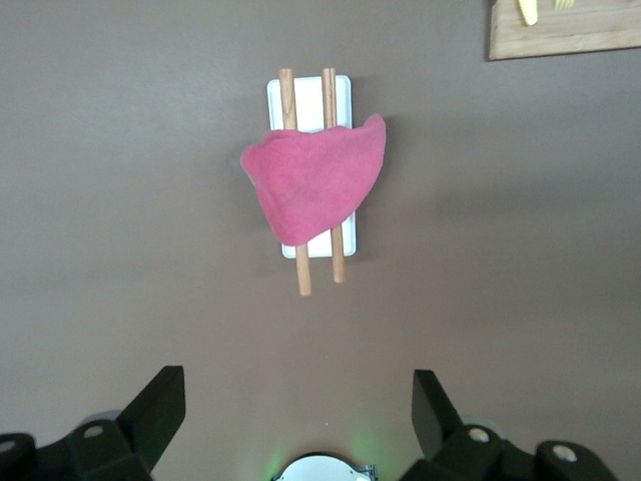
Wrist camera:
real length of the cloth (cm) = 15
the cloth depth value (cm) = 41
